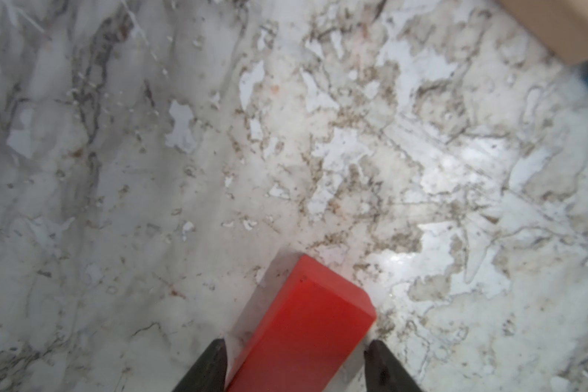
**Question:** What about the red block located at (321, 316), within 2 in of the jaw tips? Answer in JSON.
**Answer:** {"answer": true}

